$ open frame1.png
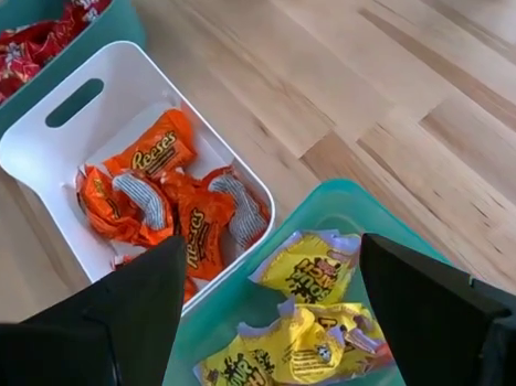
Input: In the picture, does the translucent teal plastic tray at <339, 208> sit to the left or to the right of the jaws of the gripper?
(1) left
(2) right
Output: (2) right
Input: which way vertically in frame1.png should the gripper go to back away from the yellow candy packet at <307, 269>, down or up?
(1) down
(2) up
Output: (2) up
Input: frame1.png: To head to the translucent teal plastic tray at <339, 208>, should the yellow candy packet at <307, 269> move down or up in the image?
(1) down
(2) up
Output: (2) up
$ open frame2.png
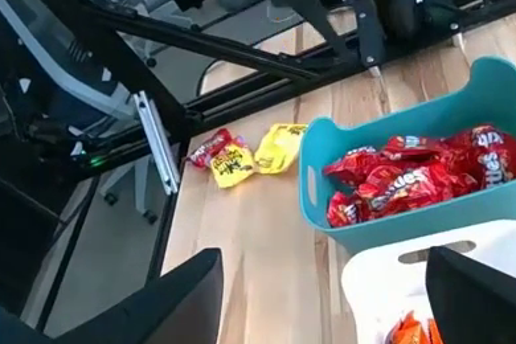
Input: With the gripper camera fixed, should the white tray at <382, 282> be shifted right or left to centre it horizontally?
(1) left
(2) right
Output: (1) left
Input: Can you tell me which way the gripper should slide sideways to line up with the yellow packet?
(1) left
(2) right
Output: (1) left
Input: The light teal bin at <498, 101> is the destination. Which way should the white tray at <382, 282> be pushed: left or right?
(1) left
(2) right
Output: (2) right
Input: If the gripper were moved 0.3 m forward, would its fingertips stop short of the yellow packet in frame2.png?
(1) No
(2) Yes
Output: (2) Yes
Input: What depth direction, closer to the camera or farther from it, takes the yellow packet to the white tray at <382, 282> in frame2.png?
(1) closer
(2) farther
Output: (1) closer
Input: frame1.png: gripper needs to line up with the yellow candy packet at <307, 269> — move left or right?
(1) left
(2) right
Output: (2) right
